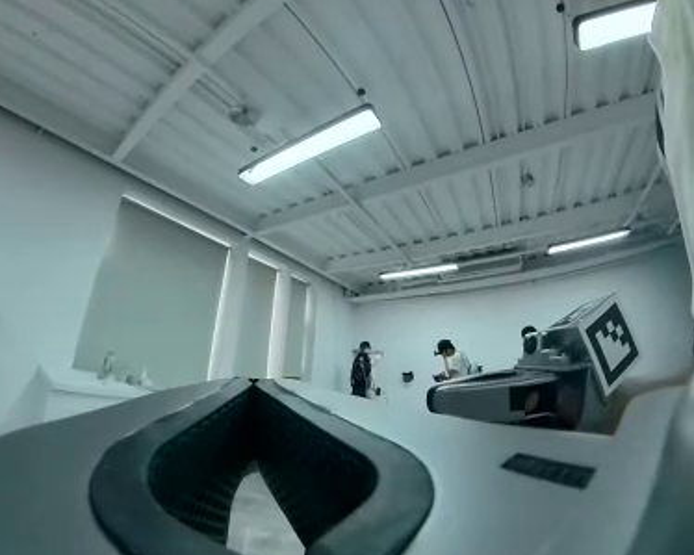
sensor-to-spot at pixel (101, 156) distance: 5.5 feet.
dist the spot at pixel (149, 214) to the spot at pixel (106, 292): 3.1 feet.
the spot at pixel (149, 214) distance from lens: 7.6 feet.
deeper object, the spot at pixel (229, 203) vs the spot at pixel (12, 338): The spot at pixel (229, 203).
